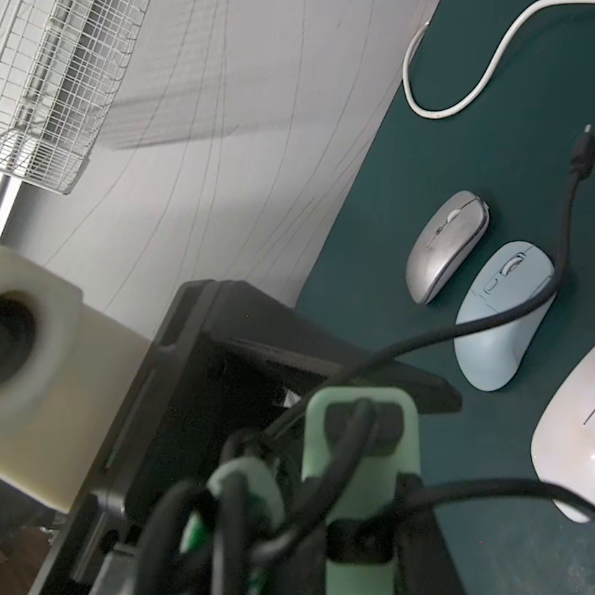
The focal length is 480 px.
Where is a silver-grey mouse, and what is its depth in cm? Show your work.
Pixel: (455, 229)
Endpoints: (409, 288), (479, 198)
Size in the image = sqrt((479 - 409)**2 + (288 - 198)**2) = 114 px
Actual size ~ 10.3 cm
Depth = focal length * actual size / size in the image = 480 * 10.3 / 114 = 43.4 cm
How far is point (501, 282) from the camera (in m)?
0.365
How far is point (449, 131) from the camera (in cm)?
55.0
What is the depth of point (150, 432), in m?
0.138
